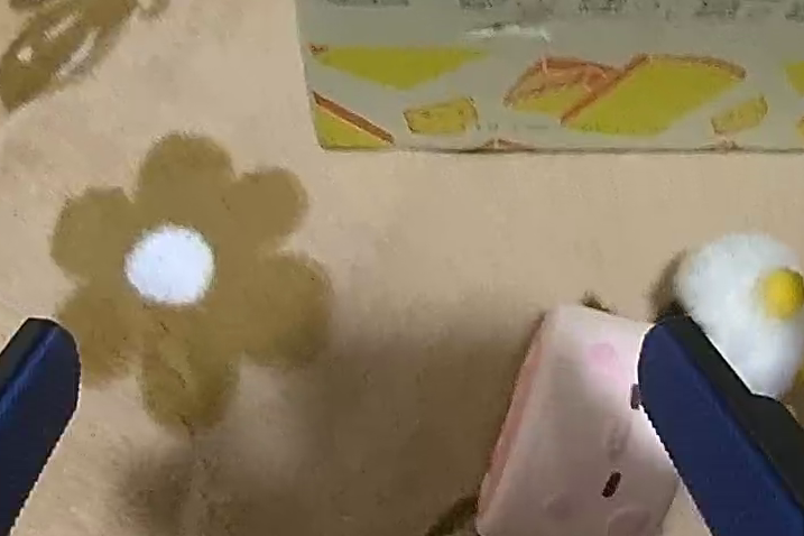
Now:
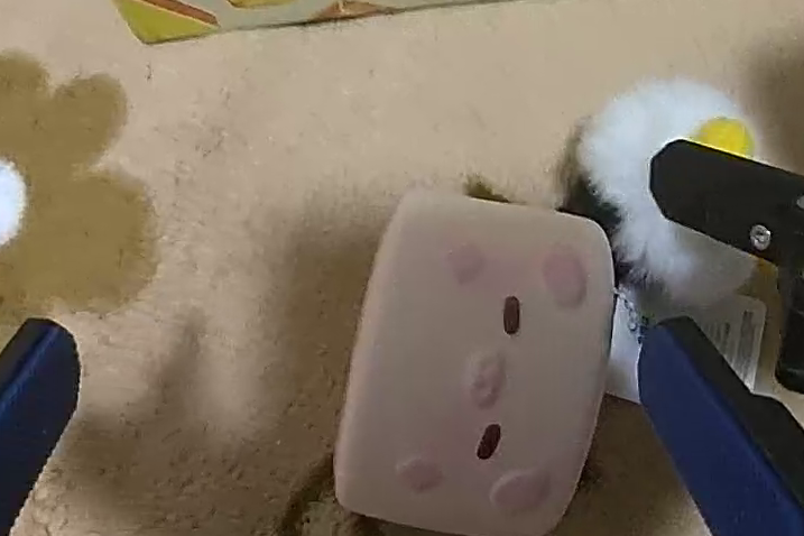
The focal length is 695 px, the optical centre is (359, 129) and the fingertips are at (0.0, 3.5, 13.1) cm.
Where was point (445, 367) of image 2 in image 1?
[589, 426]
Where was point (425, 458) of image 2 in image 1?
[565, 495]
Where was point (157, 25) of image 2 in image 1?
[340, 135]
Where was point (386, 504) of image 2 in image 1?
[523, 532]
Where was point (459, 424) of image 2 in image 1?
[593, 470]
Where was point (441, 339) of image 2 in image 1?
[586, 409]
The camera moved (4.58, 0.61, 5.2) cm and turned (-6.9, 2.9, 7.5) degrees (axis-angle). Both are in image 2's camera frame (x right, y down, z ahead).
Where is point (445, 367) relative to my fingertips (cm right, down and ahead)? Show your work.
Match in image 1: (589, 426)
Lens distortion: too large to triangulate
Depth by eye: about 12.9 cm
Right of the camera: about 1.7 cm
Down from the camera: about 4.6 cm
From the fingertips = (right, down, depth) - fingertips = (1.7, 4.6, 12.9) - (0.0, 3.5, 13.1) = (1.7, 1.1, -0.2) cm
Between the fingers? maybe
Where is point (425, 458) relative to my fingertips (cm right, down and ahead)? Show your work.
Match in image 1: (565, 495)
Lens distortion: too large to triangulate
Depth by eye: about 12.6 cm
Right of the camera: about 1.3 cm
Down from the camera: about 6.5 cm
From the fingertips = (right, down, depth) - fingertips = (1.3, 6.5, 12.6) - (0.0, 3.5, 13.1) = (1.3, 3.0, -0.5) cm
Between the fingers? no
